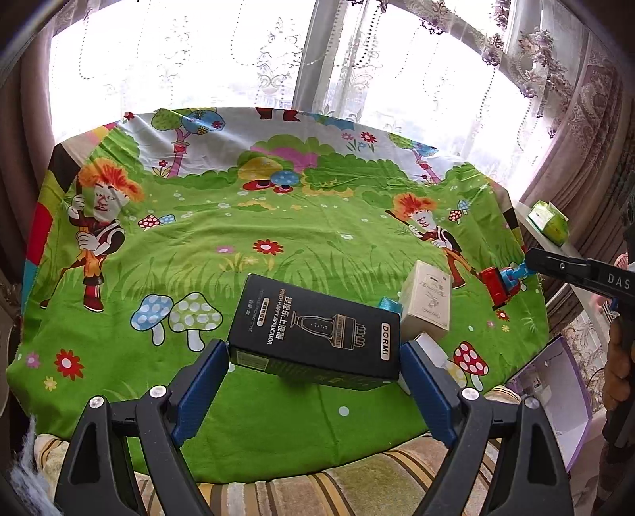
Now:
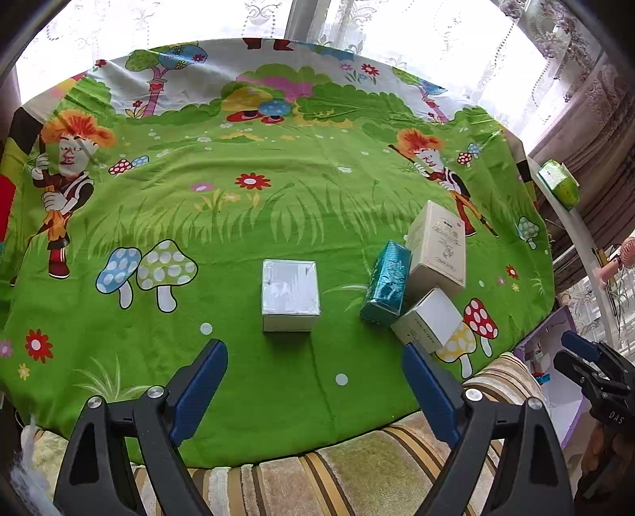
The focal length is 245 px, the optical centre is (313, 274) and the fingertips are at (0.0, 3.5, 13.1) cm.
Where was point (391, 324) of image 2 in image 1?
[385, 365]
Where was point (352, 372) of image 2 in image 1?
[353, 405]
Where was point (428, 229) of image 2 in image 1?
[415, 285]
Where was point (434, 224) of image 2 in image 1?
[421, 280]
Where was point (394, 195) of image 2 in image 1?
[390, 257]
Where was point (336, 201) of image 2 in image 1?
[339, 265]
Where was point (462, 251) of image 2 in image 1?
[447, 300]
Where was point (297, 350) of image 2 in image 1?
[306, 387]
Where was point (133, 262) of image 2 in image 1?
[166, 308]
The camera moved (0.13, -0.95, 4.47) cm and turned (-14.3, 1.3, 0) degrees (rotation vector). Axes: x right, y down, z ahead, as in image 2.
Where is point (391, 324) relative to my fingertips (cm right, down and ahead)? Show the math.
Match in image 1: (385, 365)
Lens distortion: too large to triangulate
Estimated depth ≈ 20.3 cm
Right of the camera ≈ 6.8 cm
Down from the camera ≈ 4.4 cm
From the fingertips = (right, down, depth) − fingertips = (6.8, 4.4, 20.3) − (0.0, 3.5, 13.1) = (6.8, 0.9, 7.2) cm
Between the fingers? no
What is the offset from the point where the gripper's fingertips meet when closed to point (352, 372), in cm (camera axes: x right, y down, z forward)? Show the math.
Match in image 1: (353, 405)
Lens distortion: too large to triangulate
Estimated depth ≈ 18.1 cm
Right of the camera ≈ 3.1 cm
Down from the camera ≈ 7.8 cm
From the fingertips = (right, down, depth) − fingertips = (3.1, 7.8, 18.1) − (0.0, 3.5, 13.1) = (3.1, 4.3, 5.0) cm
Between the fingers? no
